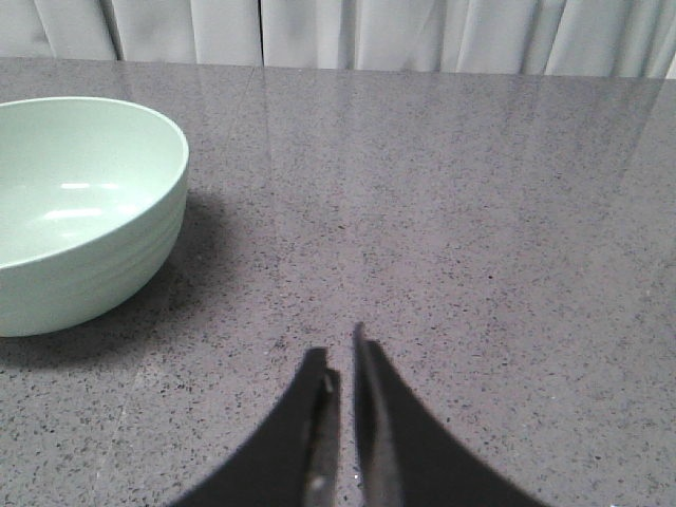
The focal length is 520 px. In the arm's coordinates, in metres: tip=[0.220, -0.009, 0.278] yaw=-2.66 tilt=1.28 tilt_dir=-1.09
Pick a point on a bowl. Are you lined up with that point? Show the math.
Bowl: at (95, 168)
Spot straight below the gripper: below the image
Error right in the image ≈ -0.194 m
Error up in the image ≈ 0.292 m
Image right, in the arm's axes = (cos(yaw), sin(yaw)) = (cos(-2.66), sin(-2.66)) = (-0.886, -0.463)
Image up, in the arm's axes = (-sin(yaw), cos(yaw)) = (0.463, -0.886)
Move = error right · image right + error up · image up = -0.194 · (-0.886, -0.463) + 0.292 · (0.463, -0.886) = (0.307, -0.169) m
New position = tip + move = (0.220, -0.009) + (0.307, -0.169) = (0.527, -0.178) m
Length of the move = √(0.307² + (-0.169)²) = 0.350 m
Lined up (within 0.02 m)? 0.350 ≥ 0.02, so no
